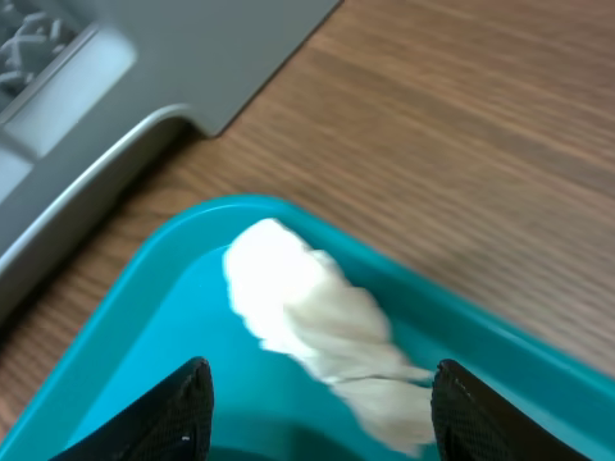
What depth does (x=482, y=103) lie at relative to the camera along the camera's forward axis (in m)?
0.174

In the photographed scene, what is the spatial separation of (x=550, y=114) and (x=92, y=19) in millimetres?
173

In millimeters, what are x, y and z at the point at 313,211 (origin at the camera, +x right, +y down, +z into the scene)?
(3, -8, 175)

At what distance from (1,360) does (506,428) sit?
8.29 inches

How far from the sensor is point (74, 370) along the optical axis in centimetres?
16.1

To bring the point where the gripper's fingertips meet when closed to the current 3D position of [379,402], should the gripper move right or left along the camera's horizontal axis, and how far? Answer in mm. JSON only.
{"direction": "right", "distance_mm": 19}

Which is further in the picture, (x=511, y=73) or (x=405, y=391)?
(x=511, y=73)

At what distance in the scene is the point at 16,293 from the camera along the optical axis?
7.03 inches

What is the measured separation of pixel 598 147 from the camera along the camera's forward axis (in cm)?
15.8

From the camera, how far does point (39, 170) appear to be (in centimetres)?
14.6

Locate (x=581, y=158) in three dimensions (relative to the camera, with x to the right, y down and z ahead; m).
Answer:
(0.107, -0.028, 0.158)

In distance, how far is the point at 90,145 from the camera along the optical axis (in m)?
0.155

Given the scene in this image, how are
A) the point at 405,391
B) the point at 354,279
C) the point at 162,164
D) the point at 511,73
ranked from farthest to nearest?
the point at 162,164 > the point at 511,73 > the point at 354,279 > the point at 405,391

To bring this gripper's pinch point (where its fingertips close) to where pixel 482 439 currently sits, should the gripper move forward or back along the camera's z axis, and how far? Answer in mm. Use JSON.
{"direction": "back", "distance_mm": 28}

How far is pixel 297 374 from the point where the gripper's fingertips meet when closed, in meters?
0.062

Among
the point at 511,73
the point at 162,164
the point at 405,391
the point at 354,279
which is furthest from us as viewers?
the point at 162,164

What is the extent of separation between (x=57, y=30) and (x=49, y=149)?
0.127ft

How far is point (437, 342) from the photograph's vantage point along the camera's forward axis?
0.146 m

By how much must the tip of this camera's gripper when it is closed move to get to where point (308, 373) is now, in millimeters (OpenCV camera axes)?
(-2, 18, 58)

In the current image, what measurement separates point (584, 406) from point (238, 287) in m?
0.116

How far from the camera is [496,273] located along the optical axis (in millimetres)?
151

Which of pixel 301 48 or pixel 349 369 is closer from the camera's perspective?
pixel 349 369

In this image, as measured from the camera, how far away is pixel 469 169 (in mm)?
166

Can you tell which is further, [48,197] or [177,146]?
[177,146]

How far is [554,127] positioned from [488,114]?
2.6cm

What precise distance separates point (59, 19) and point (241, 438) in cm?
15.2

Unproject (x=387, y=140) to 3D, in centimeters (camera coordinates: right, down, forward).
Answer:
(3.5, -3.9, 17.8)
